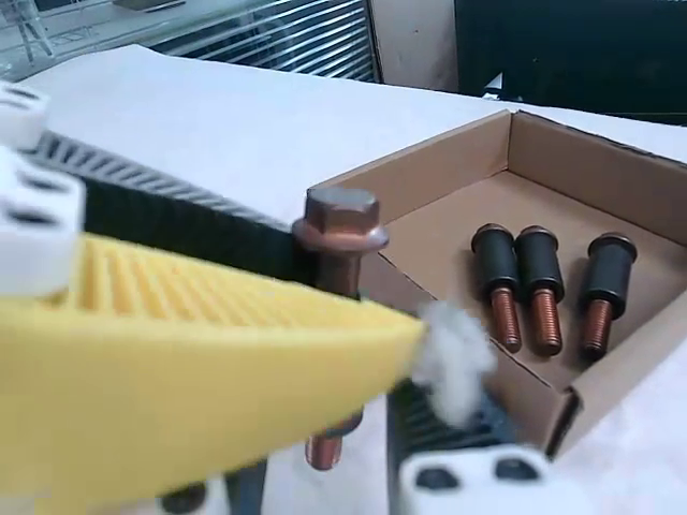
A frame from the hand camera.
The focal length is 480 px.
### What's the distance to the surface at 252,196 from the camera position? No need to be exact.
Somewhere near 36cm.

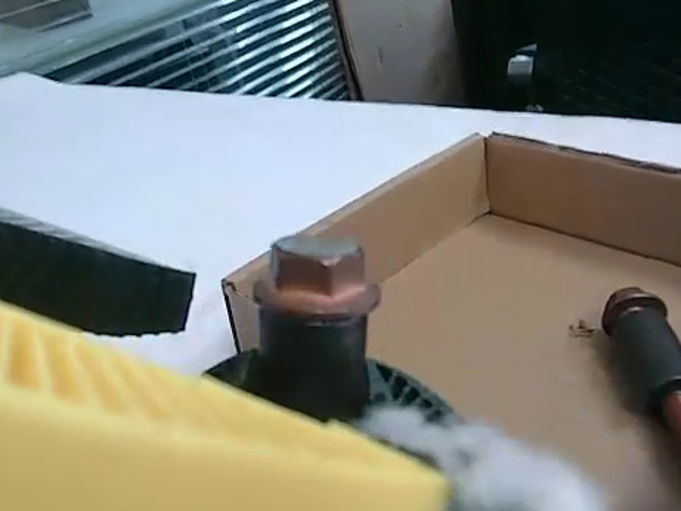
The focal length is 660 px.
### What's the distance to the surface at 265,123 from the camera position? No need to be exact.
Somewhere near 54cm.

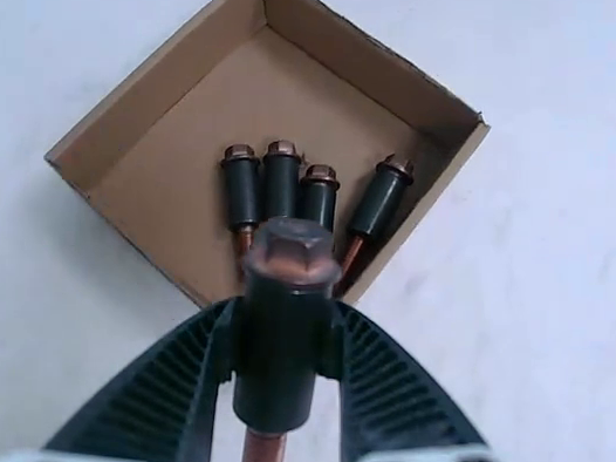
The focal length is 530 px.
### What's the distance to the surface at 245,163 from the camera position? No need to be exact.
Somewhere near 27cm.

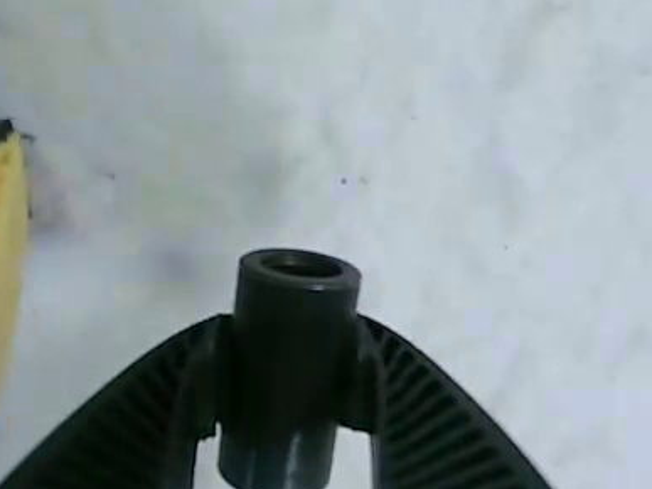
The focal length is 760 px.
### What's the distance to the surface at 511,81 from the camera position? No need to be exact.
Somewhere near 15cm.

